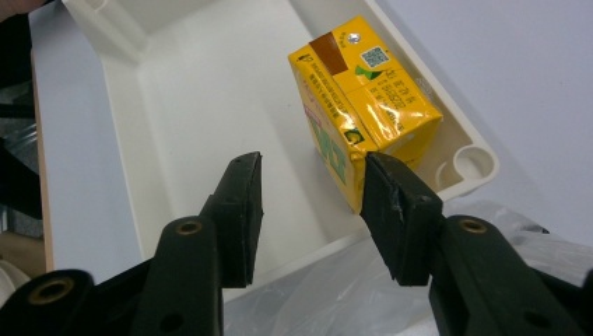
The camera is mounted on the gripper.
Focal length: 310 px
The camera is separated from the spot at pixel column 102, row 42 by 271 millimeters.
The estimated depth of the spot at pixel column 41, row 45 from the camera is 356 millimeters.
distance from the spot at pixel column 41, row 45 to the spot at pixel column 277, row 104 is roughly 314 millimeters
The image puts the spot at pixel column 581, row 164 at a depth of 199 millimeters.
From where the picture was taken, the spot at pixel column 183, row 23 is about 310 millimeters away.
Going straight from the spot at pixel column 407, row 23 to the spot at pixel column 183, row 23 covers 218 millimeters.
